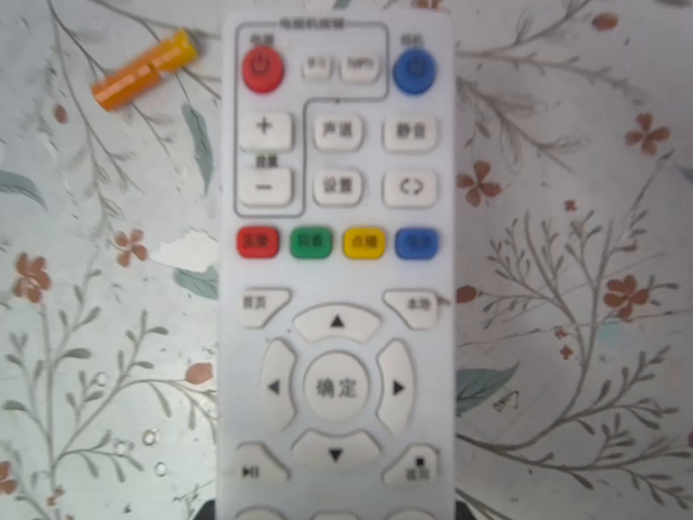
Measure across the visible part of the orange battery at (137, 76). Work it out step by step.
True size: about 4.3 cm
Endpoints: (98, 102), (191, 42)
Apparent size = sqrt((191 - 98)^2 + (102 - 42)^2) = 111 px
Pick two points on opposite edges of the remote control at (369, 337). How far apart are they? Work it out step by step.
True size: about 4.6 cm
Endpoints: (220, 337), (453, 337)
Apparent size = 453 - 220 = 233 px
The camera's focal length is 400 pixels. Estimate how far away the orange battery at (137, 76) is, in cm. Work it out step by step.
Distance = focal length * true size / apparent size = 400 * 4.3 / 111 = 15.5 cm
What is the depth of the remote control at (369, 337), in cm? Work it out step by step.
Distance = focal length * true size / apparent size = 400 * 4.6 / 233 = 7.9 cm
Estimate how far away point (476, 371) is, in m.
0.135
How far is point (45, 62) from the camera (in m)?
0.168
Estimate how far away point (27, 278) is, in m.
0.164
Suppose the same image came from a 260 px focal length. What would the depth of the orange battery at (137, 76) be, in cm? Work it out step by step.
Distance = focal length * true size / apparent size = 260 * 4.3 / 111 = 10.1 cm
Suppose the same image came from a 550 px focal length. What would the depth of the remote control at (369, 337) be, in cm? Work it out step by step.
Distance = focal length * true size / apparent size = 550 * 4.6 / 233 = 10.9 cm
